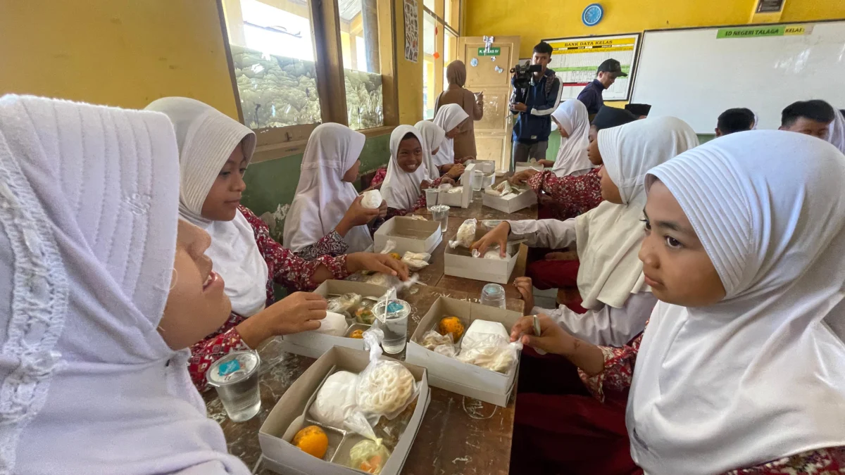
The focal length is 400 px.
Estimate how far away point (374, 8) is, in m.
2.536
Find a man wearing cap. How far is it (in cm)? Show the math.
Position in the image: (600, 85)
Edge pixels: (586, 112), (616, 61)
Apparent size = sqrt((616 - 586)^2 + (112 - 61)^2) = 59 px
Physical size ≈ 43.0 cm
Distance from the camera = focal length * physical size / apparent size = 400 * 43.0 / 59 = 291.5 cm
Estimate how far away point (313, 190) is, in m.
1.496
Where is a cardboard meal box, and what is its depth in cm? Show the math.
Position in the image: (457, 369)
Edge pixels: (431, 307), (503, 407)
Apparent size = sqrt((503 - 431)^2 + (407 - 307)^2) = 123 px
Physical size ≈ 20.2 cm
Distance from the camera = focal length * physical size / apparent size = 400 * 20.2 / 123 = 65.7 cm
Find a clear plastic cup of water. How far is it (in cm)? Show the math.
Position in the image: (237, 383)
Edge pixels: (232, 352), (244, 420)
Apparent size = sqrt((244 - 232)^2 + (420 - 352)^2) = 69 px
Physical size ≈ 10.8 cm
Distance from the camera = focal length * physical size / apparent size = 400 * 10.8 / 69 = 62.6 cm
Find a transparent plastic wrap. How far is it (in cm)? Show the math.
Position in the image: (384, 383)
Edge pixels: (376, 328), (388, 419)
Apparent size = sqrt((388 - 376)^2 + (419 - 328)^2) = 92 px
Physical size ≈ 13.5 cm
Distance from the camera = focal length * physical size / apparent size = 400 * 13.5 / 92 = 58.7 cm
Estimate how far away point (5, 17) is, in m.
0.839
